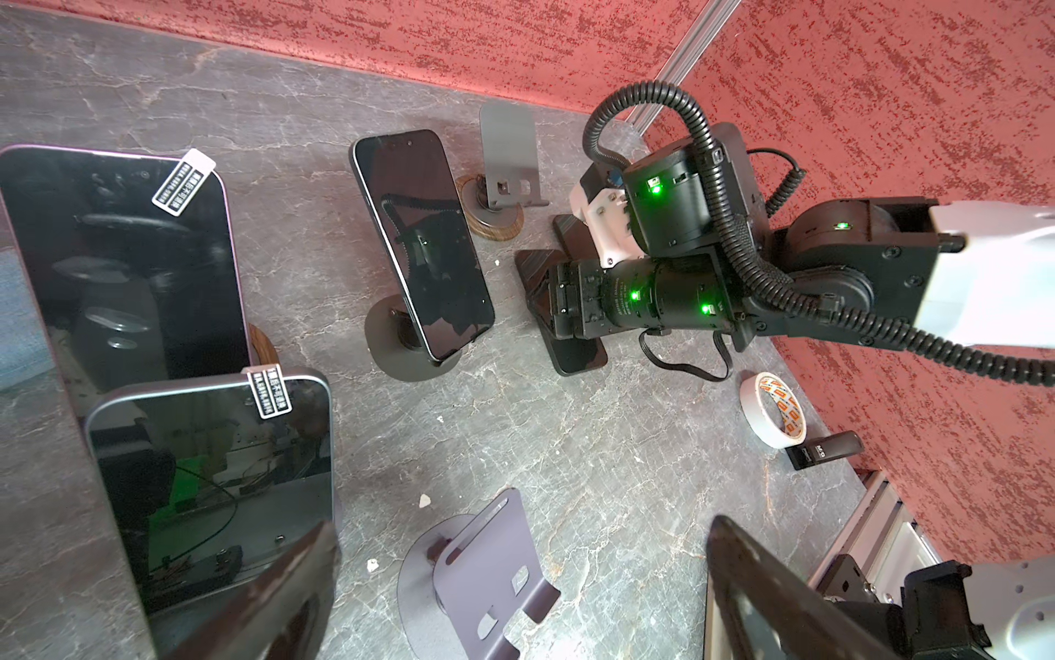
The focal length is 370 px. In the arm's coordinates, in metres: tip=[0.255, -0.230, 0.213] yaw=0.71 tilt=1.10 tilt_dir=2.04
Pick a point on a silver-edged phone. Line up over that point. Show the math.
Silver-edged phone: pixel (210, 485)
Going straight down, the gripper lands at: (389, 572)
Offset right in the image ≈ -0.089 m
Offset up in the image ≈ 0.022 m
Image right, in the arm's axes = (cos(yaw), sin(yaw)) = (cos(0.71), sin(0.71)) = (0.758, 0.652)
Image up, in the arm's axes = (-sin(yaw), cos(yaw)) = (-0.652, 0.758)
Move = offset right * image right + offset up * image up = -0.089 * (0.758, 0.652) + 0.022 * (-0.652, 0.758) = (-0.082, -0.041) m
Target = tip + move = (0.255, -0.230) + (-0.082, -0.041) = (0.173, -0.271) m
Distance to move = sqrt((-0.082)^2 + (-0.041)^2) = 0.092 m
Lined up already (within 0.02 m)? 0.092 >= 0.02, so no
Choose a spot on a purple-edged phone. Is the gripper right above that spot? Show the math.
Purple-edged phone: pixel (120, 257)
Going straight down, the gripper lands at: (389, 572)
Offset right in the image ≈ -0.156 m
Offset up in the image ≈ 0.109 m
Image right, in the arm's axes = (cos(yaw), sin(yaw)) = (cos(0.71), sin(0.71)) = (0.758, 0.652)
Image up, in the arm's axes = (-sin(yaw), cos(yaw)) = (-0.652, 0.758)
Move = offset right * image right + offset up * image up = -0.156 * (0.758, 0.652) + 0.109 * (-0.652, 0.758) = (-0.189, -0.019) m
Target = tip + move = (0.255, -0.230) + (-0.189, -0.019) = (0.066, -0.249) m
Distance to move = sqrt((-0.189)^2 + (-0.019)^2) = 0.190 m
Lined up (within 0.02 m)? 0.190 >= 0.02, so no
